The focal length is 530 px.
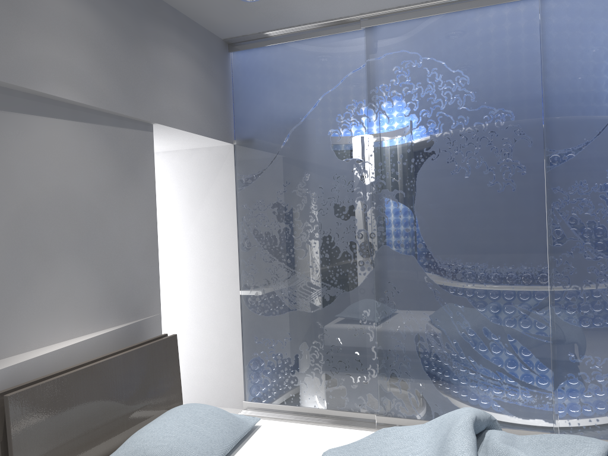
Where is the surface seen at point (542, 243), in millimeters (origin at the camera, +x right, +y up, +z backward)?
(1432, -94, -3156)

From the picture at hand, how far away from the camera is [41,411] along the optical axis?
78.9 inches

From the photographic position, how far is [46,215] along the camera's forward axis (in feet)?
7.64

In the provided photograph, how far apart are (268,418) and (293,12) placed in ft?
9.14

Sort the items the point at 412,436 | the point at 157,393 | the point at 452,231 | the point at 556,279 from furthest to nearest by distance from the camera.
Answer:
1. the point at 452,231
2. the point at 556,279
3. the point at 157,393
4. the point at 412,436

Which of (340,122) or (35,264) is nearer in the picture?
(35,264)

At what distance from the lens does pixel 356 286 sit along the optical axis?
361 centimetres

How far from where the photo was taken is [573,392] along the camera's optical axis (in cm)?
309

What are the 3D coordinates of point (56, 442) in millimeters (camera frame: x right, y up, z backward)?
(-966, -834, -2052)

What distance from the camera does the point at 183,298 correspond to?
4.14 m

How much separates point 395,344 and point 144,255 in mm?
1710

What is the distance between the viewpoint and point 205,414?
2322mm

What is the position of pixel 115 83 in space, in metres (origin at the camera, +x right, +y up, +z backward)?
(-0.97, 0.74, -2.71)

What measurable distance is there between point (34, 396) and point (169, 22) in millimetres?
2246

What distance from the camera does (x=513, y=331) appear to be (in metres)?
3.23

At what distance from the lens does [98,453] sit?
2248 mm

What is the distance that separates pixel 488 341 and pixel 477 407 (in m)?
0.43

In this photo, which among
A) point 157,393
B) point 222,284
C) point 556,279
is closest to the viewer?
point 157,393

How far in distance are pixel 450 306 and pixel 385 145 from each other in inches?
44.3

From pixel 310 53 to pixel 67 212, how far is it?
2045 mm

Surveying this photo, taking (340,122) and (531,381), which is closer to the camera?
(531,381)

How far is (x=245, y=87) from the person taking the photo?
387 centimetres
